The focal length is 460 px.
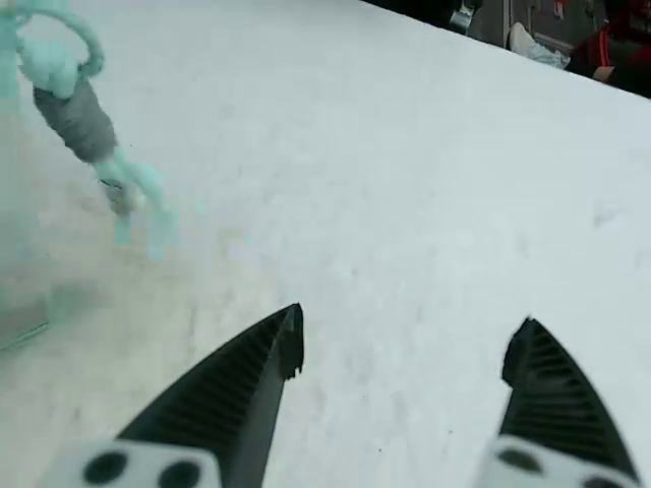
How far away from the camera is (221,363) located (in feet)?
0.332

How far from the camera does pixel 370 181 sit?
350 millimetres

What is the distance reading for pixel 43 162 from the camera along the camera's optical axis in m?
0.303

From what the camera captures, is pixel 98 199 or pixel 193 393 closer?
pixel 193 393

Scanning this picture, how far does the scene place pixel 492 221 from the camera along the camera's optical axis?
1.186ft

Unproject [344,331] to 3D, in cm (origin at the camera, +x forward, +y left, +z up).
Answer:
(30.5, -0.6, -5.8)

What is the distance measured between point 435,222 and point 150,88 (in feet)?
0.770

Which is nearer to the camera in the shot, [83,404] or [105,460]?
[105,460]

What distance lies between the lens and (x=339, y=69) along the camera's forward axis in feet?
1.253

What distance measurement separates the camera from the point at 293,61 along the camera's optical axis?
1.231 ft

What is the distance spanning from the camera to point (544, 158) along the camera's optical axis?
1.300 feet

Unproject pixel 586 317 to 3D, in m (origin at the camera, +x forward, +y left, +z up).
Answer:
(0.348, -0.190, -0.055)

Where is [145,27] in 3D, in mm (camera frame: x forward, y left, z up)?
(356, 147, 168)

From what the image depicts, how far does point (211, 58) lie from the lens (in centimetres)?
35.9

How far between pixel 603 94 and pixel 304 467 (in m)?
0.426

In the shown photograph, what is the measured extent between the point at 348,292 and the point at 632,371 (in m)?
0.221

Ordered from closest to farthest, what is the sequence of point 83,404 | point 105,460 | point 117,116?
point 105,460 → point 83,404 → point 117,116

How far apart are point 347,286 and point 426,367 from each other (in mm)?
76

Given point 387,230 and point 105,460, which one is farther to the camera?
point 387,230

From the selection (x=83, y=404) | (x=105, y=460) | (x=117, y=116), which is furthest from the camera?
(x=117, y=116)

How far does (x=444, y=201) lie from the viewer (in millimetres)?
358

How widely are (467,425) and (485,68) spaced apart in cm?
30.6

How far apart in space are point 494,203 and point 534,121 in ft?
0.328
